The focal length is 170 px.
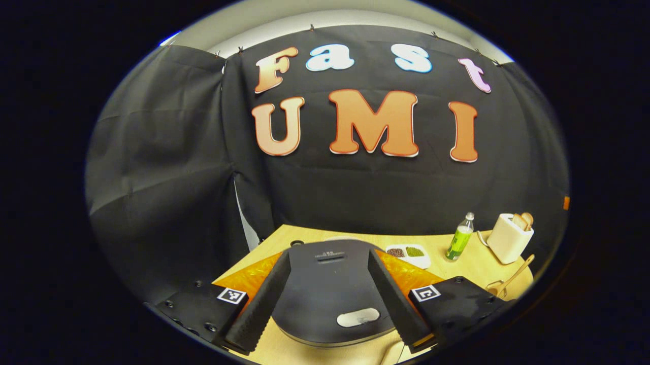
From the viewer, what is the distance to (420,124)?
53.6cm

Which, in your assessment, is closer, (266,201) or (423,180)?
(423,180)

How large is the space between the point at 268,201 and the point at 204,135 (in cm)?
62.4

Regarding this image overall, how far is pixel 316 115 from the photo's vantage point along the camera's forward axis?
660 mm

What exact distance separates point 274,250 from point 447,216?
0.796 metres

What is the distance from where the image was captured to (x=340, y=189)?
726mm

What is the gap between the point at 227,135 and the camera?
84.4 cm

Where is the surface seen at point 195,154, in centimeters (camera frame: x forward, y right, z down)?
(64.9, -68.5, -17.9)

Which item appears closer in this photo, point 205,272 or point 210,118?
point 205,272

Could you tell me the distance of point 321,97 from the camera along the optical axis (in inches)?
24.73

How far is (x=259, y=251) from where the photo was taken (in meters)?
0.586

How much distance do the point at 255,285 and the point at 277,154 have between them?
2.558ft

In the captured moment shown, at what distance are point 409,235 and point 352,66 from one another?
37.13 inches

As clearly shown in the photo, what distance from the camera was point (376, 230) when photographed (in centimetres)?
72.4

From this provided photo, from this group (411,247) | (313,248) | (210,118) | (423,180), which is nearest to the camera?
(313,248)

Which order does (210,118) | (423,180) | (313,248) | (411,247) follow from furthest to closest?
(210,118) > (423,180) > (411,247) > (313,248)

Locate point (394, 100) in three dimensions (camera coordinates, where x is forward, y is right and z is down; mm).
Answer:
(536, 285, -389)

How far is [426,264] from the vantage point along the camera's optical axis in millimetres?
410

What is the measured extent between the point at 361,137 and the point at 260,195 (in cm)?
74.3

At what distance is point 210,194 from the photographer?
29.05 inches

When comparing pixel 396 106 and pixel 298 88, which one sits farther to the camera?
pixel 298 88

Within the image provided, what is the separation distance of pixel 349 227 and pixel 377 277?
0.671m

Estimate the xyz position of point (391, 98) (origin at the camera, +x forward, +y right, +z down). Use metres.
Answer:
(0.537, 0.271, -0.399)
